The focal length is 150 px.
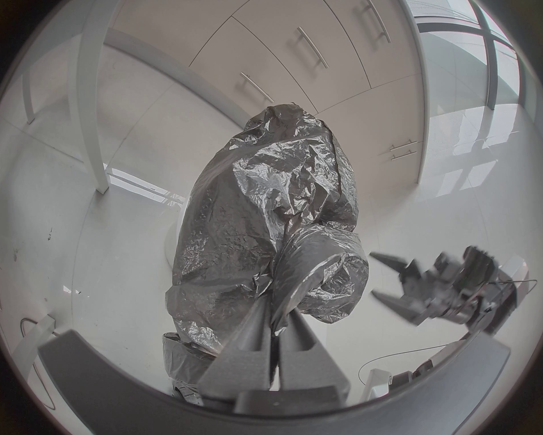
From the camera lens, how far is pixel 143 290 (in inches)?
9.89

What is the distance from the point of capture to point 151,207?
310mm

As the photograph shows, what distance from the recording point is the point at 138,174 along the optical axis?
0.292m

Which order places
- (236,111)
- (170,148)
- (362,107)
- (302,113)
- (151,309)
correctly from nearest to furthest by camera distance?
(302,113)
(151,309)
(170,148)
(362,107)
(236,111)

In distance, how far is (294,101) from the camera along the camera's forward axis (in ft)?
1.504

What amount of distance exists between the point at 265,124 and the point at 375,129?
0.644 meters

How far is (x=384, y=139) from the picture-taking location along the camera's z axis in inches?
21.21

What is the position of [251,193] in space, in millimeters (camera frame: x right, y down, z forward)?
(-12, -15, 88)

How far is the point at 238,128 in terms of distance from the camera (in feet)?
2.059

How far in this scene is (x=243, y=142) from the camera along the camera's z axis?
0.152 m

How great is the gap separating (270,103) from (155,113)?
40.5 cm

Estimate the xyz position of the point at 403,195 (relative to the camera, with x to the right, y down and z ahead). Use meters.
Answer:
(0.931, -0.153, 0.820)

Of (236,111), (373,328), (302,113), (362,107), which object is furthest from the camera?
(373,328)

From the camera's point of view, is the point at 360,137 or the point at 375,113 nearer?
the point at 375,113

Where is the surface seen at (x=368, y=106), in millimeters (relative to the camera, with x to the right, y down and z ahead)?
(373, -427, 419)

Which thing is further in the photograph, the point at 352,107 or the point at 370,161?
the point at 370,161

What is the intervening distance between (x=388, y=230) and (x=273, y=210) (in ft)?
3.598

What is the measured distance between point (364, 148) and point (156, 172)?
2.818ft

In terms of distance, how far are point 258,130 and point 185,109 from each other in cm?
50.2

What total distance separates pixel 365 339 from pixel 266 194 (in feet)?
3.891

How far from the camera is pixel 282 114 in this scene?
14.6 centimetres

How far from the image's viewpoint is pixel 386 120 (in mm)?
451

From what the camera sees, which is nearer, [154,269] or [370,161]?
[154,269]
